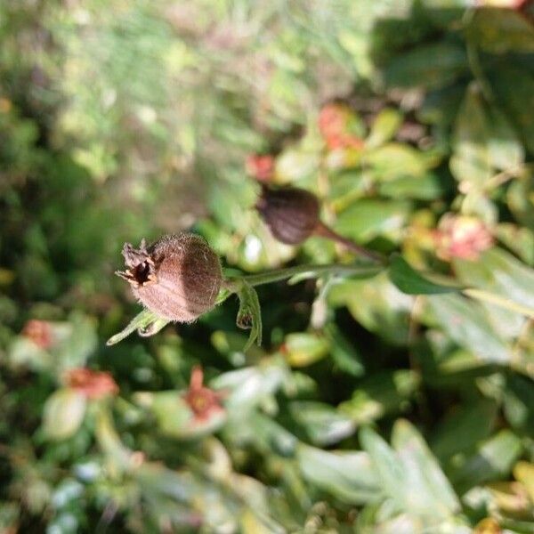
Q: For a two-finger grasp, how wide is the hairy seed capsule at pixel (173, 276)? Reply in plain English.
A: Side to side, the width of the hairy seed capsule at pixel (173, 276) is about 1.5 cm.
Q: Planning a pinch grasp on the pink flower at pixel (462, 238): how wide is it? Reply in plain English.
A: For the pink flower at pixel (462, 238), the width is 1.5 cm.
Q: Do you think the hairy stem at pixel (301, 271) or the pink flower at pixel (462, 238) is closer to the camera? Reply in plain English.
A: Of the hairy stem at pixel (301, 271) and the pink flower at pixel (462, 238), the camera is closer to the hairy stem.
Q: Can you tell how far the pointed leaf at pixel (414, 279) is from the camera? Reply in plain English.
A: The camera is separated from the pointed leaf at pixel (414, 279) by 22.1 cm.
